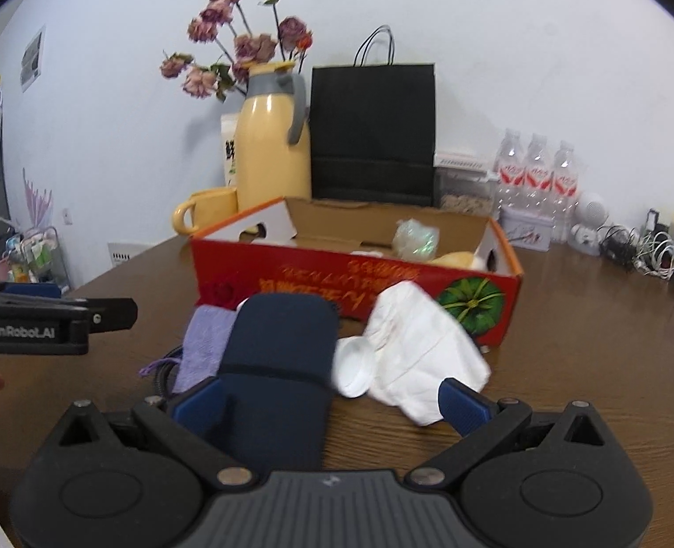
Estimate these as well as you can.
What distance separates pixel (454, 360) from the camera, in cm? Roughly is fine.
20
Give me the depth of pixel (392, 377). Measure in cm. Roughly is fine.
21
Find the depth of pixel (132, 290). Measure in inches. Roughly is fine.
15
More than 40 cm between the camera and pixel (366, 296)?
no
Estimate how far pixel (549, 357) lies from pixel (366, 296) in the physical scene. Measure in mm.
185
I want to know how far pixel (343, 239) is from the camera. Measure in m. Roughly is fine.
0.52
